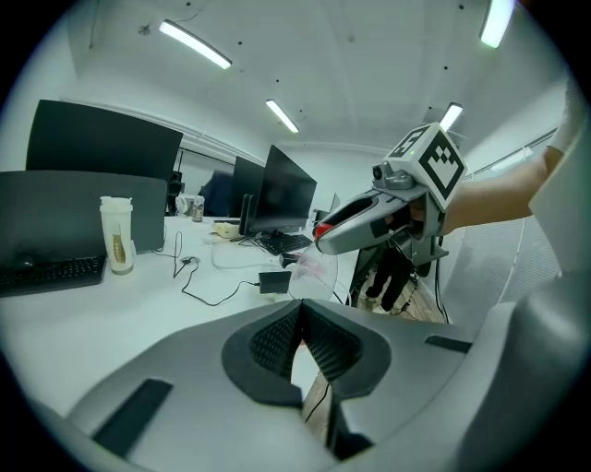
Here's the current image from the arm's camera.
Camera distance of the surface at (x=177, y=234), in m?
It's about 0.563 m away.
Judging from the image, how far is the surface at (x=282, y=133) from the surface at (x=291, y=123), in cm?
Close to 127.1 cm.
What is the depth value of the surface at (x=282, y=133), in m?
Roughly 3.600 m.
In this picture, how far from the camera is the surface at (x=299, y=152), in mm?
About 3675 mm.
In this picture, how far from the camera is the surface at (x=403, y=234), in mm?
The surface at (x=403, y=234) sits about 149 mm away.
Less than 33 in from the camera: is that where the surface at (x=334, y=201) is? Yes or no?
No.
